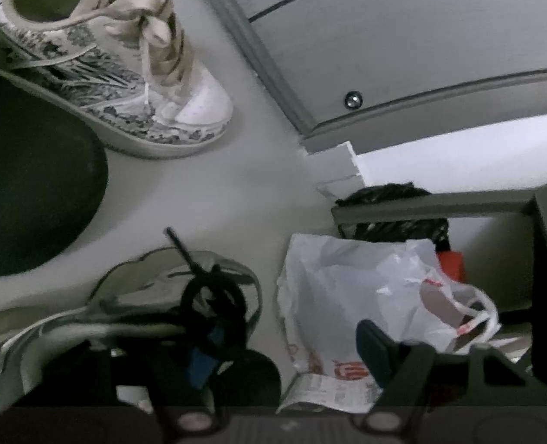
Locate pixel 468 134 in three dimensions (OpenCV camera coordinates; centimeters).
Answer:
(29.5, -14.1, 41.5)

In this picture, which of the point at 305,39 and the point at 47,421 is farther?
the point at 305,39

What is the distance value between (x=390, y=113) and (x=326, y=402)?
0.397m

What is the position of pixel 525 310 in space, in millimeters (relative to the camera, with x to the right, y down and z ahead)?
(631, 207, 598)

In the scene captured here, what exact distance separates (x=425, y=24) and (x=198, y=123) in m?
0.326

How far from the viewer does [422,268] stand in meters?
0.345

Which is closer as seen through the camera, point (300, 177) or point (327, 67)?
point (327, 67)

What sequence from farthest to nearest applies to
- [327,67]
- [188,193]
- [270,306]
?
[327,67], [270,306], [188,193]

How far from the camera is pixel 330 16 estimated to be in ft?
1.213

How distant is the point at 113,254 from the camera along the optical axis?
220 millimetres

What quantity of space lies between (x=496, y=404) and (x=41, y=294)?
0.767 feet

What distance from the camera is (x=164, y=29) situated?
0.494ft

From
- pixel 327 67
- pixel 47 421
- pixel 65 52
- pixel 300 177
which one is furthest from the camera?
pixel 300 177

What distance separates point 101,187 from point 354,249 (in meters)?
0.301

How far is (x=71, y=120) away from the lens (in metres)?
0.153

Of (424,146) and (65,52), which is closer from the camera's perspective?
(65,52)

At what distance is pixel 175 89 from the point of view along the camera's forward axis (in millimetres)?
218

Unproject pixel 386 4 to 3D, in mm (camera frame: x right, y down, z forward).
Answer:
(142, -291, 333)

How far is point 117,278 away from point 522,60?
1.754 feet

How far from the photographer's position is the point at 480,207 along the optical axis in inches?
17.90

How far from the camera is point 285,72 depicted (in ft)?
1.478

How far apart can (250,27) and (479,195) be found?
44.7cm

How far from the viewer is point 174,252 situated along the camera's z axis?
259 mm
